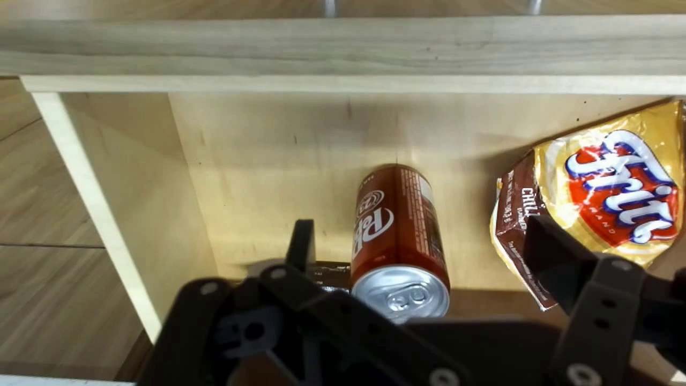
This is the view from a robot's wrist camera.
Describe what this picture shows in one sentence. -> A black robotic gripper reaches into an open wooden drawer holding a reddish-brown soda can and a gold and brown chip bag.
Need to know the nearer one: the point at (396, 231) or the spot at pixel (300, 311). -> The spot at pixel (300, 311).
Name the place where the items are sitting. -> Inside a light wooden drawer
